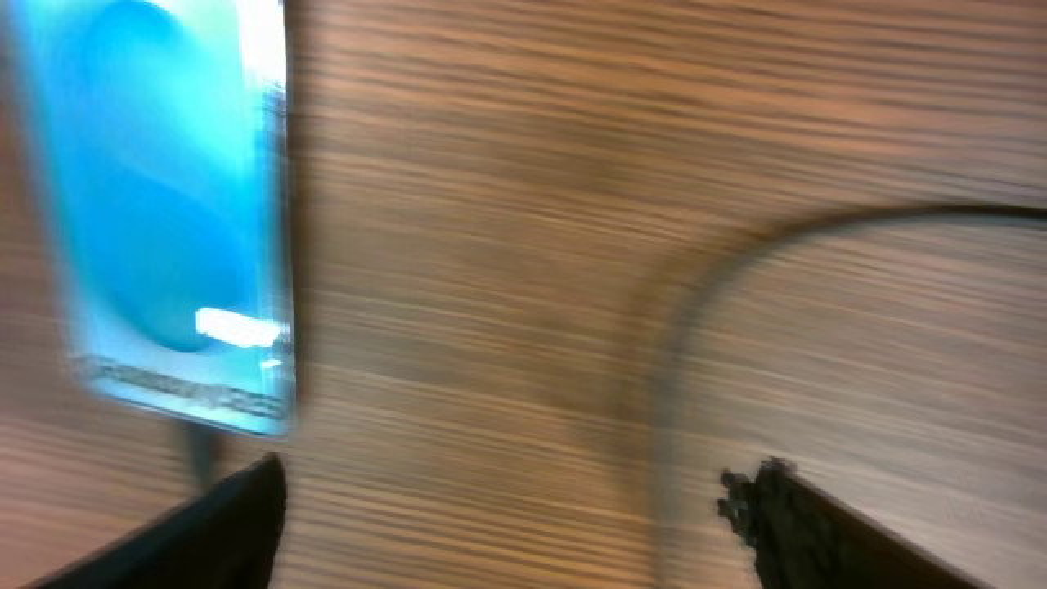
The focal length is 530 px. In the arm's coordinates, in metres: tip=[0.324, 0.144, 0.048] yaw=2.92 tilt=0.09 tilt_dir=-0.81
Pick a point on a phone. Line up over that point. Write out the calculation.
Phone: at (154, 76)
Spot straight below the gripper: (534, 338)
Error right in the image ≈ -0.093 m
Error up in the image ≈ 0.069 m
Image right, in the arm's axes = (cos(yaw), sin(yaw)) = (cos(2.92), sin(2.92)) = (-0.976, 0.220)
Image up, in the arm's axes = (-sin(yaw), cos(yaw)) = (-0.220, -0.976)
Move = error right × image right + error up × image up = -0.093 × (-0.976, 0.220) + 0.069 × (-0.220, -0.976) = (0.076, -0.088) m
Target = tip + move = (0.324, 0.144) + (0.076, -0.088) = (0.400, 0.056) m
Length of the move = √(0.076² + (-0.088)²) = 0.116 m
Lined up already (within 0.02 m)? 0.116 ≥ 0.02, so no
